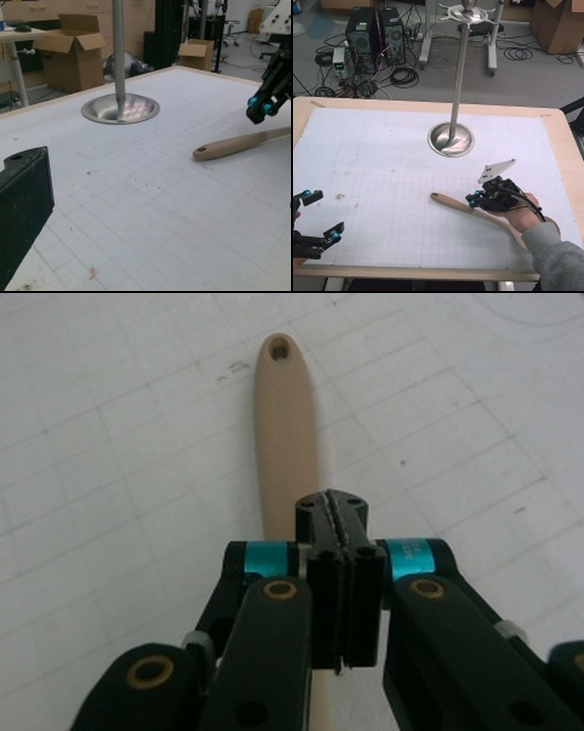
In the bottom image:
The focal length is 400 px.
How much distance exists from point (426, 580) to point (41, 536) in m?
0.145

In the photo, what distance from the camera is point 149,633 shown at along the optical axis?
135 millimetres

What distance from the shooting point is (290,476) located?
0.143 metres

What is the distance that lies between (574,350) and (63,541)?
0.222 m

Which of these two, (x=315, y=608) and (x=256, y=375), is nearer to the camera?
(x=315, y=608)

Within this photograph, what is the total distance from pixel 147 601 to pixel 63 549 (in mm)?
41

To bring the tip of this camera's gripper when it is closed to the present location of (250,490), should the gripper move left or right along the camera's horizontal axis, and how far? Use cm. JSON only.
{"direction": "left", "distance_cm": 2.3}

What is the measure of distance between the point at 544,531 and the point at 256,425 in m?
0.112

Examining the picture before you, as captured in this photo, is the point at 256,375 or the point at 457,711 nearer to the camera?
the point at 457,711

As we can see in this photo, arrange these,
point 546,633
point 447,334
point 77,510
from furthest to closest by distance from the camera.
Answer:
point 447,334, point 77,510, point 546,633

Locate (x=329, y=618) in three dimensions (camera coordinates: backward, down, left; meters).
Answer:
(-0.077, 0.021, -0.007)

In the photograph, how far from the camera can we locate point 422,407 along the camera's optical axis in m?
0.162

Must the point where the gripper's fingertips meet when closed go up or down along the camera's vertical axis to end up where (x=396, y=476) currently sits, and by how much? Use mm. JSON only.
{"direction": "up", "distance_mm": 20}

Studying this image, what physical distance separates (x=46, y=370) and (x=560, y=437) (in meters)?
0.223

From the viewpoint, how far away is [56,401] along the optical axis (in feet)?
0.573

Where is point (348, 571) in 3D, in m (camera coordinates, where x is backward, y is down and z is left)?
(-0.077, 0.012, -0.011)

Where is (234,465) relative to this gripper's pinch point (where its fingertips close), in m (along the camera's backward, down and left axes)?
(-0.044, -0.025, 0.030)

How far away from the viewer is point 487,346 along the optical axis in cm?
17.1

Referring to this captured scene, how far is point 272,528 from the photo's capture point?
0.133 m

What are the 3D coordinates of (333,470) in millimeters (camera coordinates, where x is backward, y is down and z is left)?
(-153, -16, -16)

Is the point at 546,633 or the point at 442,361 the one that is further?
the point at 442,361

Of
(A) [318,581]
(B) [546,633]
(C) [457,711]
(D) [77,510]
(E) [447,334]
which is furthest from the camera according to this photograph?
(E) [447,334]

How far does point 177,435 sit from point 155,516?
0.036 meters

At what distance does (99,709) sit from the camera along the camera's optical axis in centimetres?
4.9

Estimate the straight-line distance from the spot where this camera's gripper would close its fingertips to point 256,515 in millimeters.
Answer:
42

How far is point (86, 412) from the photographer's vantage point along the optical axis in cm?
17.1

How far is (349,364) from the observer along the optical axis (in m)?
0.172
